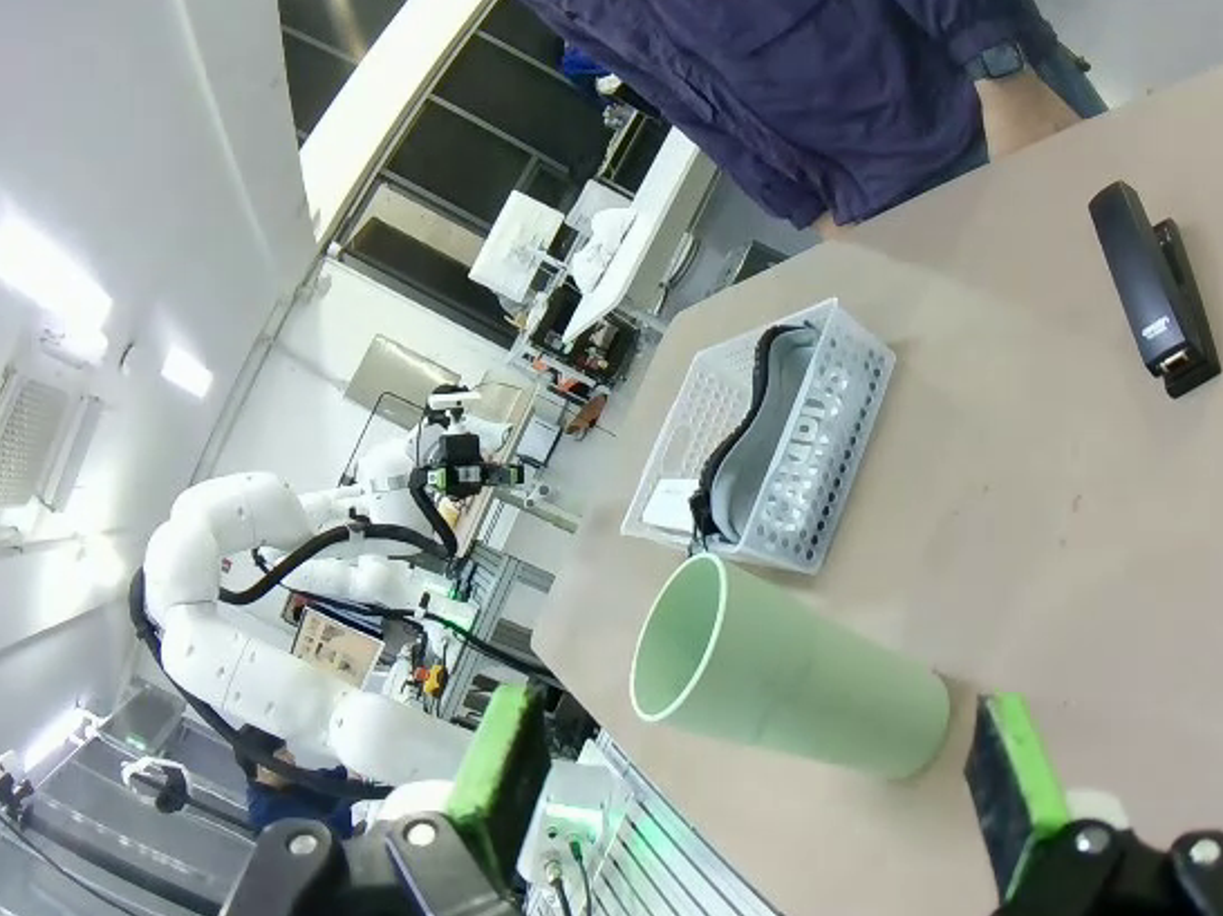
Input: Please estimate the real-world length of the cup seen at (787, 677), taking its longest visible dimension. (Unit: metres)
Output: 0.174 m
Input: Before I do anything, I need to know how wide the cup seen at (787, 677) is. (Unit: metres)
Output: 0.074 m
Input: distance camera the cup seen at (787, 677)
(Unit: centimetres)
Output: 36.8 cm
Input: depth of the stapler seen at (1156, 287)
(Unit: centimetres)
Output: 35.5 cm
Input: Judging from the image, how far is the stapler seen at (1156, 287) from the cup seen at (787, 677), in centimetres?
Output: 26.4 cm
